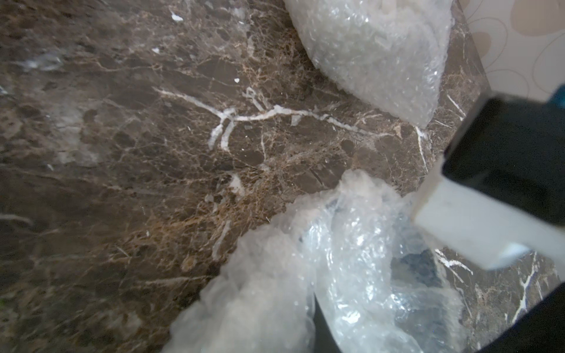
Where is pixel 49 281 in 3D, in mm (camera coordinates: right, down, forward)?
(-108, 46, 92)

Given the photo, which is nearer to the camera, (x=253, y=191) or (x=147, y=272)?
(x=147, y=272)

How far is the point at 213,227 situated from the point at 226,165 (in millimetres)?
40

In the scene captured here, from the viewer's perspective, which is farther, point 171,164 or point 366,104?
point 366,104

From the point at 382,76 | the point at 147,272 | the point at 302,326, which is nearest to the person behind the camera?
the point at 302,326

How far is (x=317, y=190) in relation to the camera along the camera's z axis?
0.166m

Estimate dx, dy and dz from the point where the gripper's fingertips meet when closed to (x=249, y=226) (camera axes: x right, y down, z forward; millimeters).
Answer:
(-21, -18, 41)

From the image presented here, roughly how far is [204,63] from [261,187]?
9.5 centimetres

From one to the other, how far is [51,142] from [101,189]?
32 mm

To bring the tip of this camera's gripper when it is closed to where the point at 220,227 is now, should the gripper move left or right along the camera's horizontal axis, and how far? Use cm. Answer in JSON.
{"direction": "left", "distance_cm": 3.8}

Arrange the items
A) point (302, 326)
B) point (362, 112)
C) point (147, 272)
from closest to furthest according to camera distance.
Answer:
point (302, 326) < point (147, 272) < point (362, 112)

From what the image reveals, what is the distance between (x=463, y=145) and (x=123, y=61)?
6.89 inches

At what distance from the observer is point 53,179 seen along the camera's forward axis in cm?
10.0

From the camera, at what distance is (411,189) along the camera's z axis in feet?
0.720

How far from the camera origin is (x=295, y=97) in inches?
6.90

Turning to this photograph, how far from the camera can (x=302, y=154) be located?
6.56 inches

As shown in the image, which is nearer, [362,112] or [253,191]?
[253,191]

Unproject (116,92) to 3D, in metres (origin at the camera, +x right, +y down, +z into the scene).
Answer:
(-0.098, -0.047, 0.118)

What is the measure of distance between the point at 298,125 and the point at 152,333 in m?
0.159

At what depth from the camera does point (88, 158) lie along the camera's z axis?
0.107 m

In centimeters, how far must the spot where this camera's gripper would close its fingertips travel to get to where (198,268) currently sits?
5.4

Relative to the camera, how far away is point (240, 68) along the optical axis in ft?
0.515

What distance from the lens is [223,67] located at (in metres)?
0.151

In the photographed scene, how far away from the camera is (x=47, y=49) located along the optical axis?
10.9cm

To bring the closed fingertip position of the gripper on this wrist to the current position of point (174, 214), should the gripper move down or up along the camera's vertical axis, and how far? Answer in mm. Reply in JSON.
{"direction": "up", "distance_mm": 29}

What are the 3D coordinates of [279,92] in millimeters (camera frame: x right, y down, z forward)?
(0, -67, 169)

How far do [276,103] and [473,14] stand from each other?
569mm
